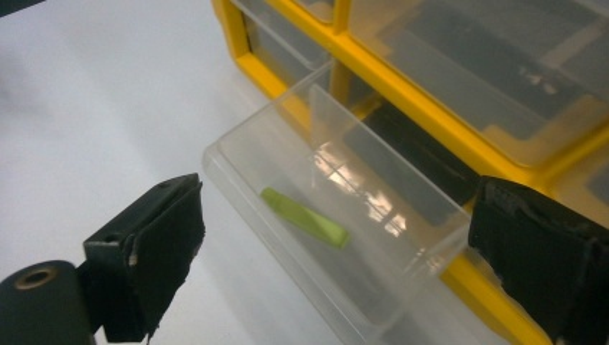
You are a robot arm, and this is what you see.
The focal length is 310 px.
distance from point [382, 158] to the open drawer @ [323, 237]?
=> 71mm.
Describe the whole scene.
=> A cabinet with a yellow frame and see-through drawers stands on a pale surface. One drawer is pulled out, with a small, slim green object lying inside. Dark gripper fingers show at the left and right of the view.
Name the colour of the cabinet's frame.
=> Yellow
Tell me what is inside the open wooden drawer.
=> The open drawer is see-through plastic rather than wood, and it holds a small, slim green object.
